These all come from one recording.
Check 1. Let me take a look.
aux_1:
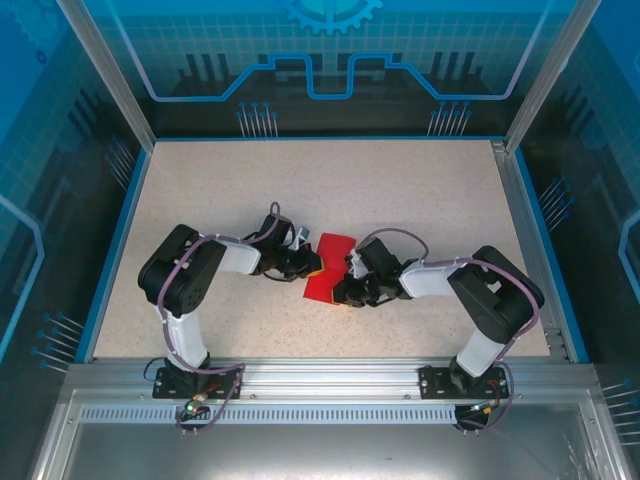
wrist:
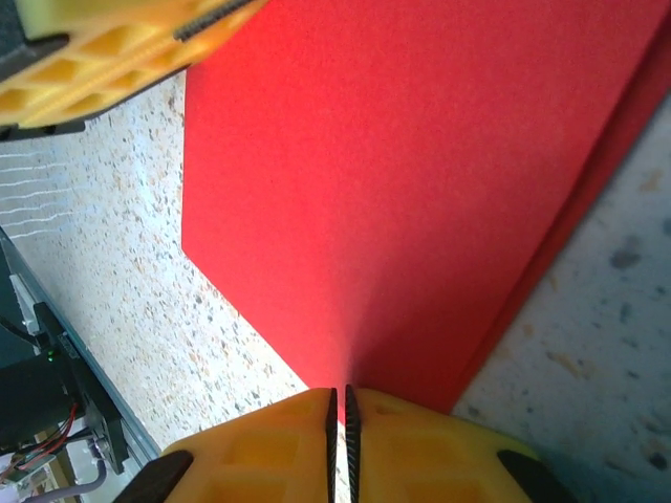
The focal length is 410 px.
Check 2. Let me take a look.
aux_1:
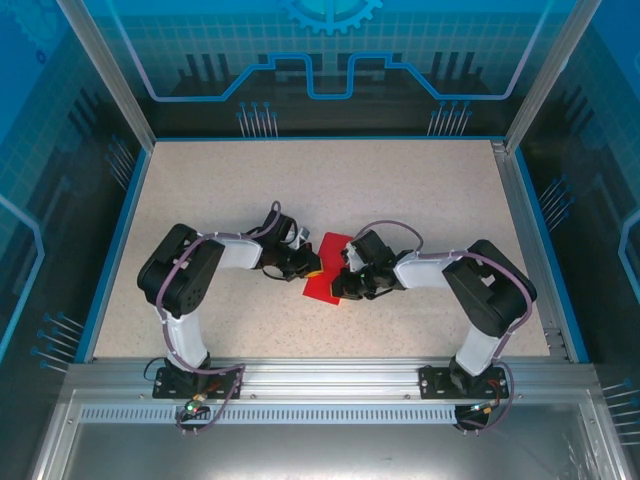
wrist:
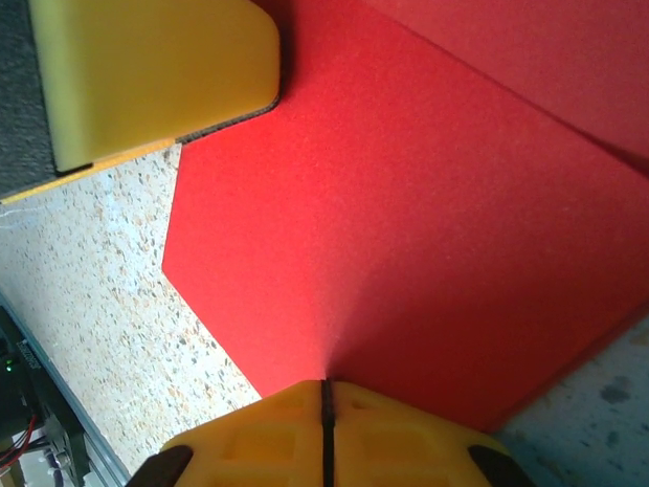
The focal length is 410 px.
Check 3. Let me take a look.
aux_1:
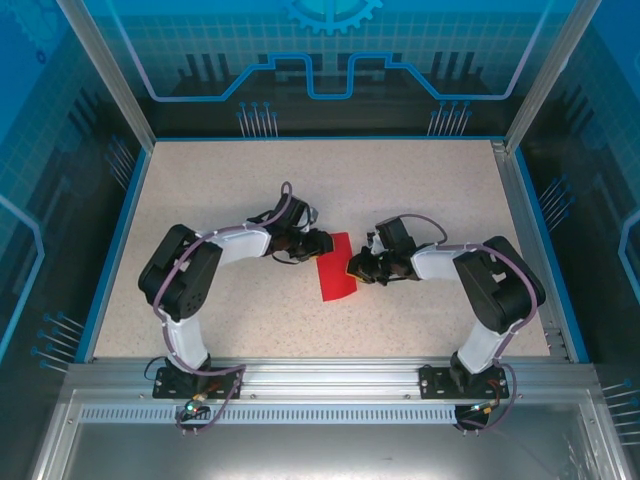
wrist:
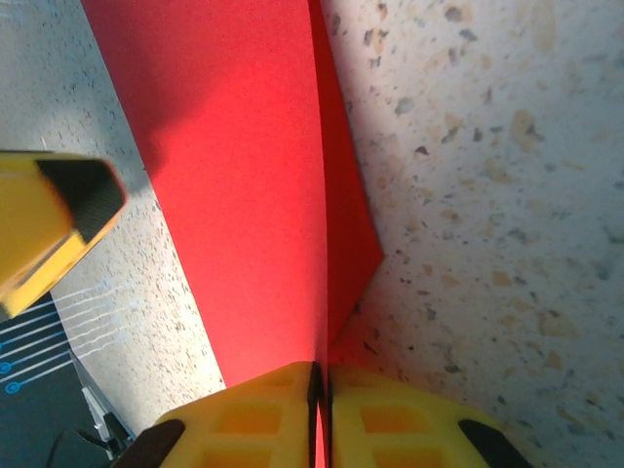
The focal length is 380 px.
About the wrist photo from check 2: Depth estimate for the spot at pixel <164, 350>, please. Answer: The distance between the lens and the spot at pixel <164, 350> is 6.0 in.
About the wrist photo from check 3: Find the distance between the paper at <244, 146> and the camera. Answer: In camera coordinates, the paper at <244, 146> has a depth of 3.9 in.
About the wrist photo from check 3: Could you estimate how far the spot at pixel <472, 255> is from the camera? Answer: Looking through the camera, the spot at pixel <472, 255> is about 2.5 in away.
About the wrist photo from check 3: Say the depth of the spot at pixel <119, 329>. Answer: The depth of the spot at pixel <119, 329> is 11.4 in.
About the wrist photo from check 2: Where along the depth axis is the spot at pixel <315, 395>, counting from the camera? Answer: The camera is separated from the spot at pixel <315, 395> by 3.2 in.
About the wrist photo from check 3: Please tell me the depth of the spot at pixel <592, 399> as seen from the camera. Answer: Looking through the camera, the spot at pixel <592, 399> is about 2.3 in away.
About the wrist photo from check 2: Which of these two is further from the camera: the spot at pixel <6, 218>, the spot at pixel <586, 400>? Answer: Between the spot at pixel <586, 400> and the spot at pixel <6, 218>, the one that lies farther from the camera is the spot at pixel <6, 218>.
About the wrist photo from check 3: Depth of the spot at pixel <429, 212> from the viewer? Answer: From where the picture was taken, the spot at pixel <429, 212> is about 2.7 in away.
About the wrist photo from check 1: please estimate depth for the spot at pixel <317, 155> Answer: Measured from the camera, the spot at pixel <317, 155> is 3.1 in away.
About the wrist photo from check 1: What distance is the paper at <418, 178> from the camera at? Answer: Judging by eye, the paper at <418, 178> is 2.6 in from the camera.
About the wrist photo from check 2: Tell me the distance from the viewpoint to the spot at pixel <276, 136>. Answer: The depth of the spot at pixel <276, 136> is 3.3 in.
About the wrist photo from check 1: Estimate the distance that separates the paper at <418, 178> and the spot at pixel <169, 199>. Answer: A straight line from the paper at <418, 178> to the spot at pixel <169, 199> would be 3.9 in long.
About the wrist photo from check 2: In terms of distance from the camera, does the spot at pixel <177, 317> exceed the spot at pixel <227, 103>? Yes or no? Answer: yes
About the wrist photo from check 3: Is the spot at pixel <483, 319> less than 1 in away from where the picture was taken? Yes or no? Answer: no
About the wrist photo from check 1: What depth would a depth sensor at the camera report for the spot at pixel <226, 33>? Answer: The spot at pixel <226, 33> is at a depth of 3.3 in.
